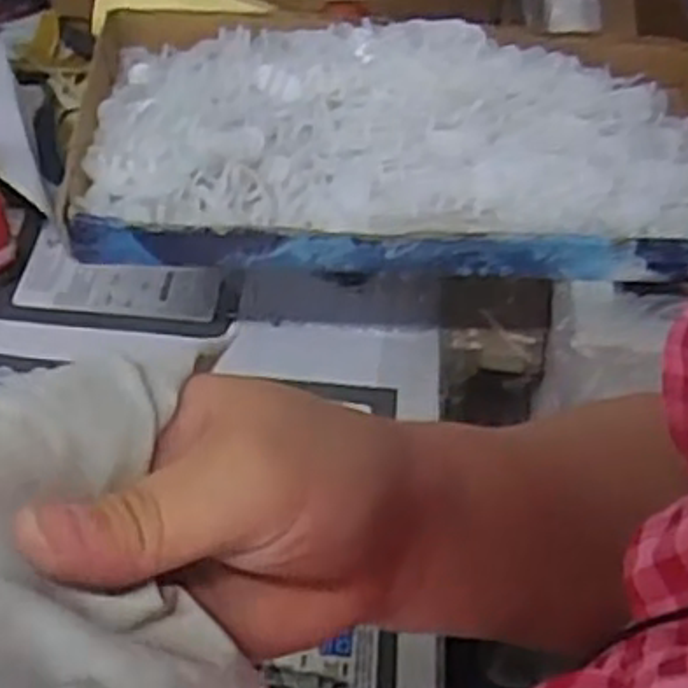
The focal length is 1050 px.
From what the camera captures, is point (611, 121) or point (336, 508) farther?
point (611, 121)

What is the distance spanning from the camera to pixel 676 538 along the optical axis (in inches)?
9.50

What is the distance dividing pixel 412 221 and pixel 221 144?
0.413ft

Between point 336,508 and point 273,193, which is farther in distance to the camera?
point 273,193

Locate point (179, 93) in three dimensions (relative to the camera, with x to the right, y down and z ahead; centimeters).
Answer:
(-9.3, -14.1, 59.6)

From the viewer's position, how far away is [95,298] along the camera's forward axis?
0.675 metres

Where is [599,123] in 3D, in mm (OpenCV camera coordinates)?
(143, -123, 596)

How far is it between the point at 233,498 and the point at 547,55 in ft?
1.632

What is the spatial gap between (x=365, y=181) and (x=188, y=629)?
38.8 centimetres

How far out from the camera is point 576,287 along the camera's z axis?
1.843 feet

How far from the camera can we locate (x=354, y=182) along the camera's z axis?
573 mm

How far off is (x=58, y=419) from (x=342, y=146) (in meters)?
0.414

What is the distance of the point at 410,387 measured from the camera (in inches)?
25.48

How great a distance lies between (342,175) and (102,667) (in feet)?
1.377

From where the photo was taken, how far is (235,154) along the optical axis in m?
0.589

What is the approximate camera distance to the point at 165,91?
1.970ft

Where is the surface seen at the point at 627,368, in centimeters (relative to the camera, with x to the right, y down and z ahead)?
(14.4, 1.3, 53.6)

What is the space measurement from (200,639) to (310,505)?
3.8cm

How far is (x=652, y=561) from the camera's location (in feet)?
0.801

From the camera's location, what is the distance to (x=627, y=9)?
2.879 feet
